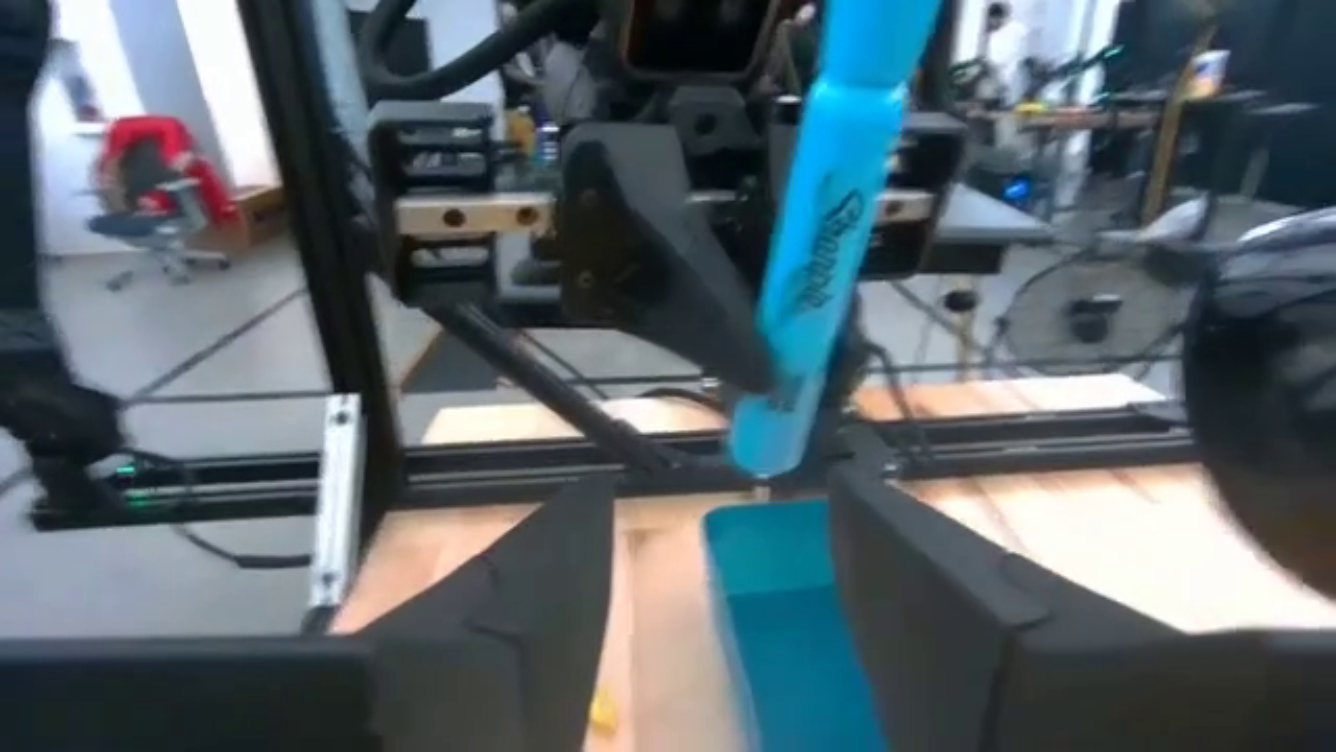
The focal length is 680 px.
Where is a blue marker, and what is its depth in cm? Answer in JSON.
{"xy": [873, 30], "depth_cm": 10.4}
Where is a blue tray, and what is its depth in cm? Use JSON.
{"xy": [804, 696], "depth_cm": 38.2}
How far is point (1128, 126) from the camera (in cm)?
392.4
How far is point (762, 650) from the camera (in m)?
0.41
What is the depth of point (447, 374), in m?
2.83
